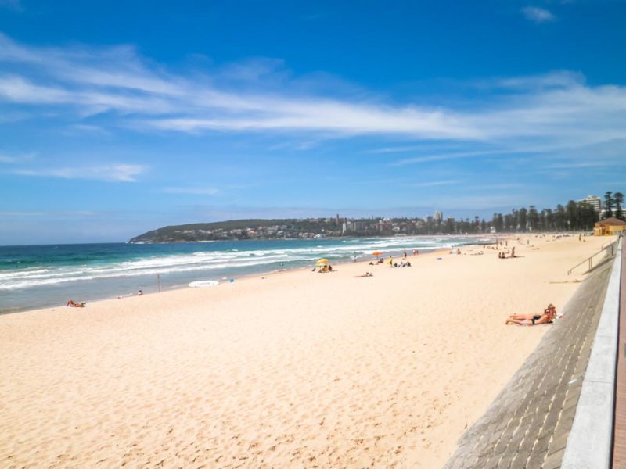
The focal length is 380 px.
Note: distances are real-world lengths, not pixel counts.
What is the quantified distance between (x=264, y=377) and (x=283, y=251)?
72003mm

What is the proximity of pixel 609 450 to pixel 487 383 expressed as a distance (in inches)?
160

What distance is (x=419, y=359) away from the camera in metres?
7.96

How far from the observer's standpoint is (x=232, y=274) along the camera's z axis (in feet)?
112

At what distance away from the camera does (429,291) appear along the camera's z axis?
1688 centimetres

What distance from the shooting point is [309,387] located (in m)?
6.82

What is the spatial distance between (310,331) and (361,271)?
770 inches

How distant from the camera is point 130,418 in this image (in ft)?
19.9

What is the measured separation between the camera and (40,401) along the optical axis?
6.93 meters

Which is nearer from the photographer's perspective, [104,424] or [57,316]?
[104,424]

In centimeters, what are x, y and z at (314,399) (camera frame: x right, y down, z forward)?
(3, 271, 629)

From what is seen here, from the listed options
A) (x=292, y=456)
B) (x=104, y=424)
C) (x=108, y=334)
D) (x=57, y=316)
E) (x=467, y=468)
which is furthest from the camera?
(x=57, y=316)

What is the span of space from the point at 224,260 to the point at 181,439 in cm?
4997

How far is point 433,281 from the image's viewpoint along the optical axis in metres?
20.3

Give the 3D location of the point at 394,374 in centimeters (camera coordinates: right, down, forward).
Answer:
(153, 262, 720)

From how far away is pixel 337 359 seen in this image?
27.1 feet

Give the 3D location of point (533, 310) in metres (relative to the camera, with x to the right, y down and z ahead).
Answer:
(6.85, 2.37, 11.93)

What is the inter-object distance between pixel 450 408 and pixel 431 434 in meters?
0.86

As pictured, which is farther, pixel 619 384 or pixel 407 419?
pixel 407 419

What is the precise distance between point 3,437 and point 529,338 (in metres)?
10.2

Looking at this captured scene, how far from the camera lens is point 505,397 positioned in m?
5.56

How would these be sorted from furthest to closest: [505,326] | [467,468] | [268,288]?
[268,288] > [505,326] > [467,468]
